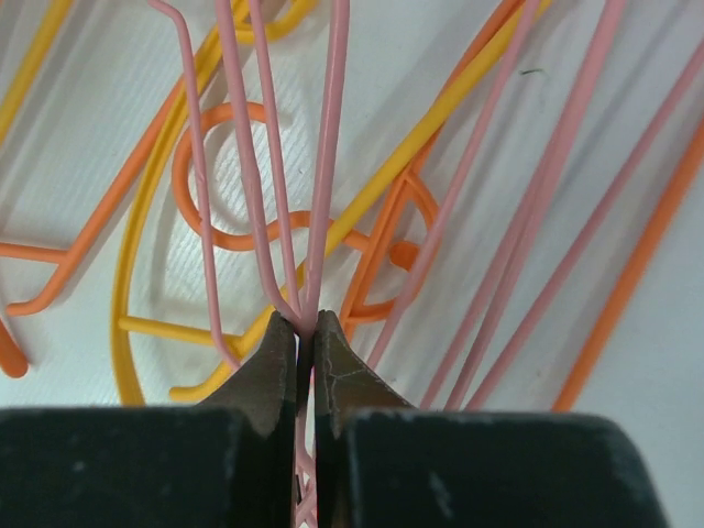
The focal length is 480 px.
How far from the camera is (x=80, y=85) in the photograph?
208 millimetres

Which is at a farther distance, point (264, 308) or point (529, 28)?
point (264, 308)

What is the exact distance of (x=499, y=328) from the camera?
20.7 centimetres

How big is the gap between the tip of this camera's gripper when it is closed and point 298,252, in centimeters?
5.9

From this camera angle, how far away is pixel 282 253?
0.617 feet

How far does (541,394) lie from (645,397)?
0.132ft

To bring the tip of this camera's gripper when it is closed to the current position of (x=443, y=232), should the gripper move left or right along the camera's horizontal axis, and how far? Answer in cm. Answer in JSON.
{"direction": "right", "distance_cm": 5.2}

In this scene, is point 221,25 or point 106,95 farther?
point 106,95

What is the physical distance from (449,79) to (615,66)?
6.3cm

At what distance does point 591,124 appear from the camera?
0.622 feet

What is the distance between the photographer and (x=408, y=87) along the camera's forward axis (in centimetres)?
19.4

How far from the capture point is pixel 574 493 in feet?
0.10

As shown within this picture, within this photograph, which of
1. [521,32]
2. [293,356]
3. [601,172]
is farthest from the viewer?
[601,172]

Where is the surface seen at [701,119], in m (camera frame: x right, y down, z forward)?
(0.128, -0.053, 0.185)

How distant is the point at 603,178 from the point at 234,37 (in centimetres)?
15.4

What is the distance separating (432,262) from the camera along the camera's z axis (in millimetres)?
204

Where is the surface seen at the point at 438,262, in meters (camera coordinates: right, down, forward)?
(0.036, -0.001, 0.205)

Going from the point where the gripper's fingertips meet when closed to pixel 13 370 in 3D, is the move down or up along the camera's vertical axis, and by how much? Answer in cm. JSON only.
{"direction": "down", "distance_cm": 3.7}

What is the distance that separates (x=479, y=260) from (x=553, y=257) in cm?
2.9

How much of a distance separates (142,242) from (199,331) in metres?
0.05

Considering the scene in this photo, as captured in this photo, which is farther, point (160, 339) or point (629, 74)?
point (160, 339)

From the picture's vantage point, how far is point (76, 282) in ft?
0.74

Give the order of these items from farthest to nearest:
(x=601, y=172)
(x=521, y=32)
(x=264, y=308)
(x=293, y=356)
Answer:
(x=264, y=308), (x=601, y=172), (x=521, y=32), (x=293, y=356)

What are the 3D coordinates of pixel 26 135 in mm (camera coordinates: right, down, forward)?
(-156, -62, 215)

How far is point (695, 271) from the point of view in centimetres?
19.5

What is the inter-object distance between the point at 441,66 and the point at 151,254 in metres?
0.15

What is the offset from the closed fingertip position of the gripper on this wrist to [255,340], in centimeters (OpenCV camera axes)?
(-2.9, 1.7, 5.9)
